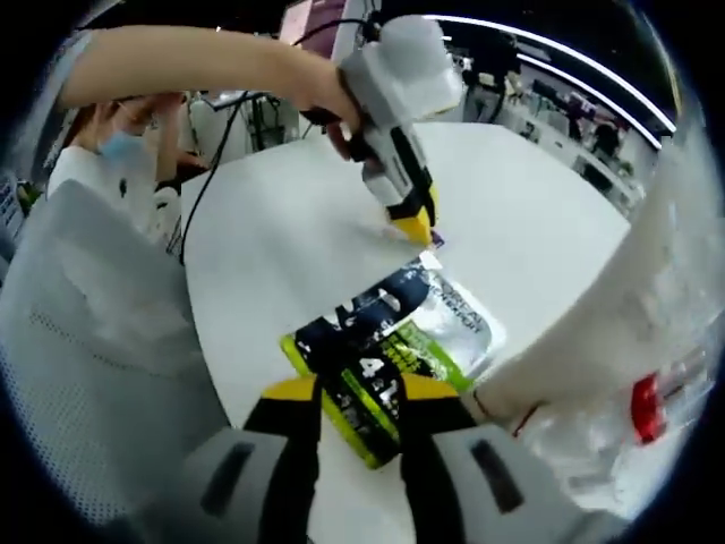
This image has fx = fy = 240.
Can you tell if the surface at column 420, row 185 is more than 4 in away from the camera?
=> Yep.
What is the depth value of the surface at column 256, row 311 (inches)?
=> Around 7.2 in.
Tell me the distance from the viewpoint to the surface at column 192, row 387. Answer in inches.
=> Around 5.5 in.
